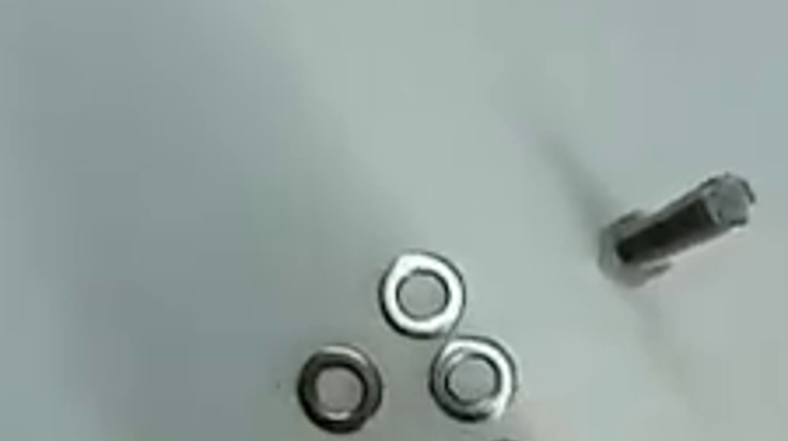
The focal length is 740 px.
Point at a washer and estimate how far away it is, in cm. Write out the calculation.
Location: (471, 348)
Opposite edges: (429, 379), (516, 379)
Span in the image = 516 - 429 = 87 px
Actual span ≈ 2.0 cm
Depth = focal length * actual span / span in the image = 740 * 2.0 / 87 = 17.0 cm
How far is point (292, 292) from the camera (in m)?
0.17
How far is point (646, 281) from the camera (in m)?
0.17
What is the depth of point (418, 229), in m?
0.17
